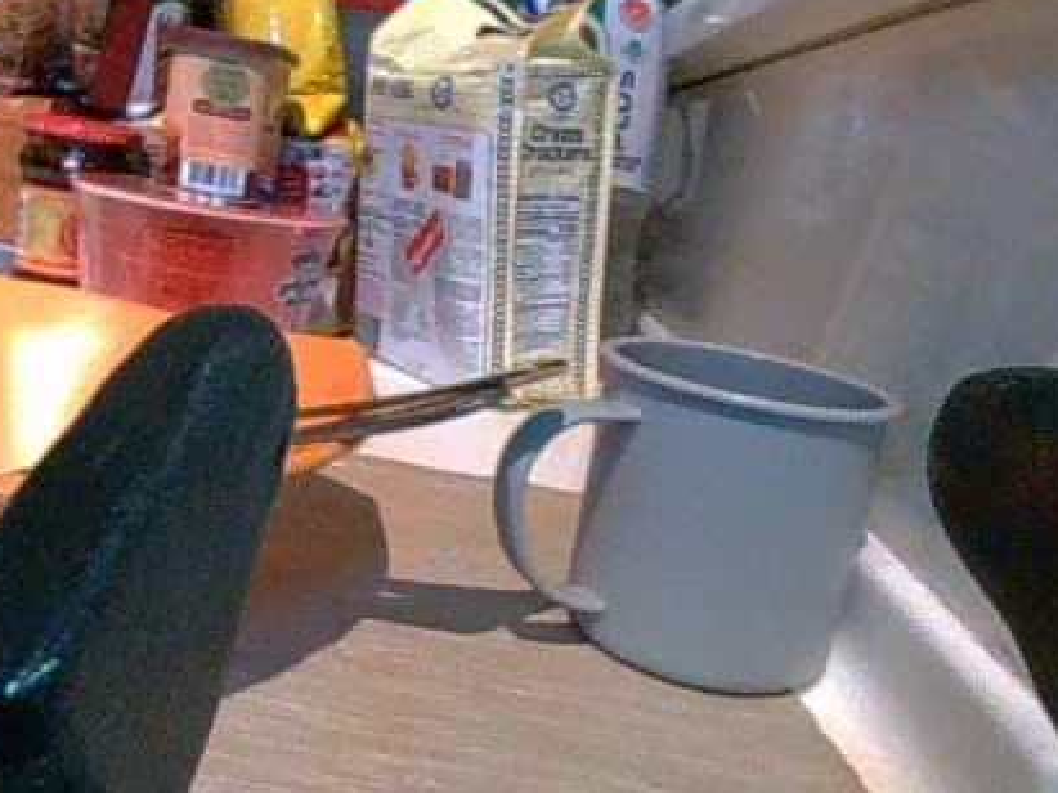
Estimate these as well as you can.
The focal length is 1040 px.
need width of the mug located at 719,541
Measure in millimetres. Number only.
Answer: 98
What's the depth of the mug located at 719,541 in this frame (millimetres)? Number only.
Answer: 264
